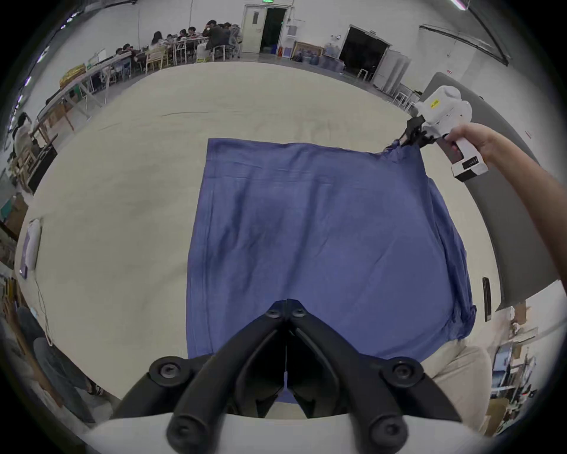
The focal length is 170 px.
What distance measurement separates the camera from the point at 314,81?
0.68 metres
